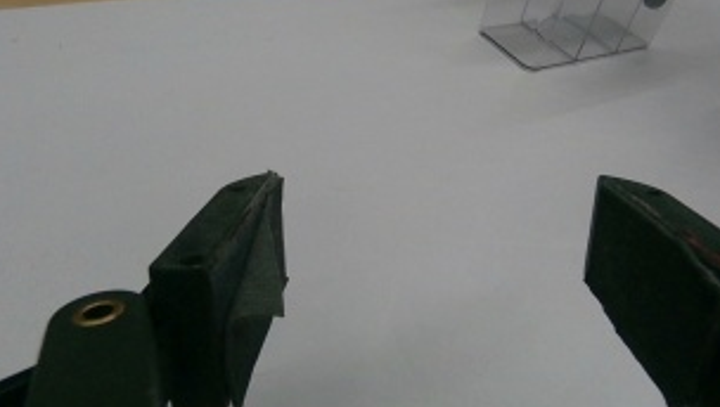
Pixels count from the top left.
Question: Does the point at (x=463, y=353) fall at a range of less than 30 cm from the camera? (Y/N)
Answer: Y

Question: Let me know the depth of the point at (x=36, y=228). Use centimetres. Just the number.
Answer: 20.2

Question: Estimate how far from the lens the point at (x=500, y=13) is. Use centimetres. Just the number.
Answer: 33.4

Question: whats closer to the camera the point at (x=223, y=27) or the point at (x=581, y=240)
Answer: point at (x=581, y=240)

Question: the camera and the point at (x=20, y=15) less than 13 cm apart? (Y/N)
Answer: N

